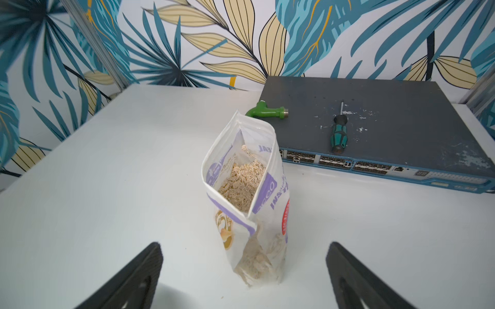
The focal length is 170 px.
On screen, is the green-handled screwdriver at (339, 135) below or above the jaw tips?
Above
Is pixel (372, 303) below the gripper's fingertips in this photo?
Yes
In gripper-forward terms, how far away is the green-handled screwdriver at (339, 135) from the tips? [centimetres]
About 25.4 cm
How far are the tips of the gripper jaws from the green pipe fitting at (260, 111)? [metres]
About 0.368 m
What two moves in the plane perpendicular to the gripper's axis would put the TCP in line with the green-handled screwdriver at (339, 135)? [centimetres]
18.4 cm right, then 3.6 cm down
